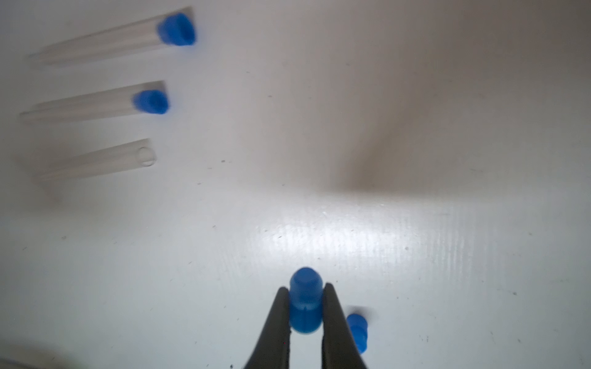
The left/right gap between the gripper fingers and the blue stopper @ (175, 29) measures 80 mm to the left.
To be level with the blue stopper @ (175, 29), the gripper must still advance 92 mm.
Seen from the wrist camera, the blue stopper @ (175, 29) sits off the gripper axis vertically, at 109 mm up.
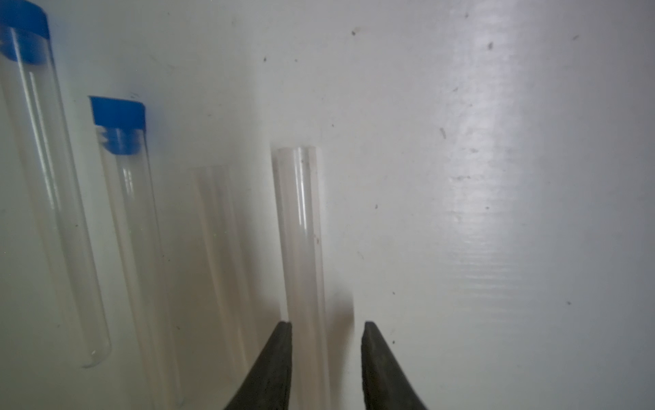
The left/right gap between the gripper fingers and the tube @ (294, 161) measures 14 mm to the left.
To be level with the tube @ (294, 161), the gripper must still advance 33 mm.
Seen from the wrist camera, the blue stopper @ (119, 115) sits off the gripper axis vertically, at 76 mm up.
